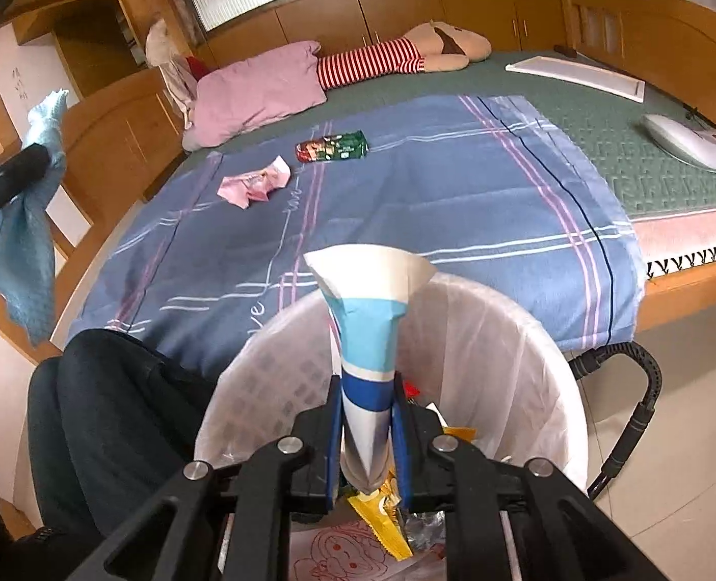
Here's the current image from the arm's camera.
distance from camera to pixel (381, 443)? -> 9.6 cm
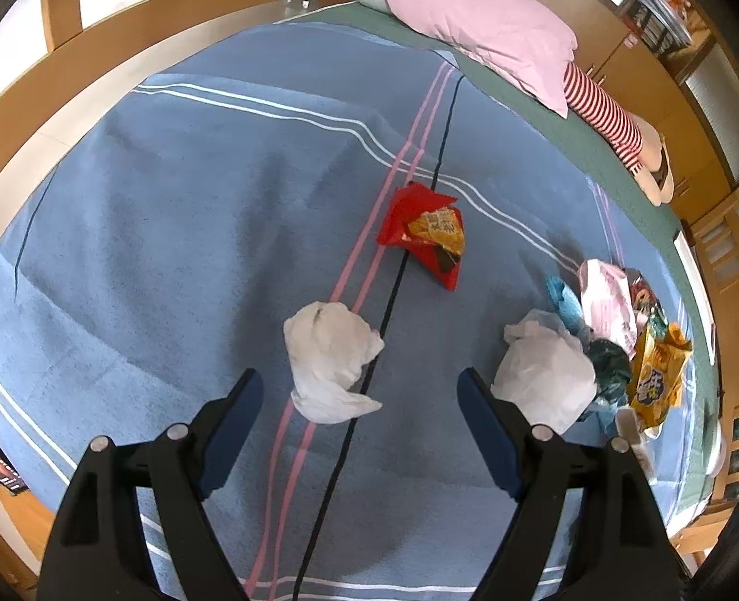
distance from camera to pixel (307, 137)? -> 20.5 cm
